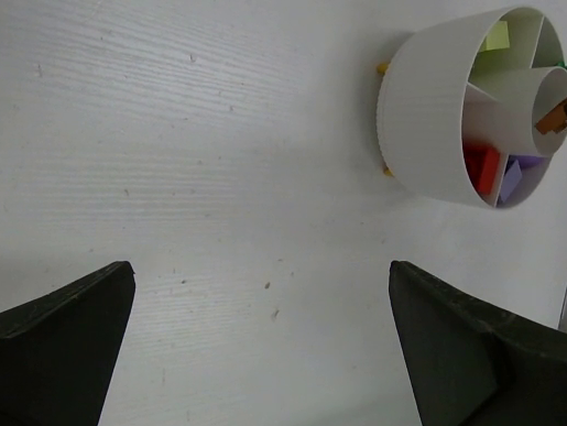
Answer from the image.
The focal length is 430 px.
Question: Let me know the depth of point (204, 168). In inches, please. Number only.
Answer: 11.4

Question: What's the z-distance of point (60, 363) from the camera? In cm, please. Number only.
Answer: 10.0

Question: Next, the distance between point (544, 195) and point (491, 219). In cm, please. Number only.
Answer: 12.5

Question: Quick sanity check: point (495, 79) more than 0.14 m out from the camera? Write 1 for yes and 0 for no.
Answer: 1

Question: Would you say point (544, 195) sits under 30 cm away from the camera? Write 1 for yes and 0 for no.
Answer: 0

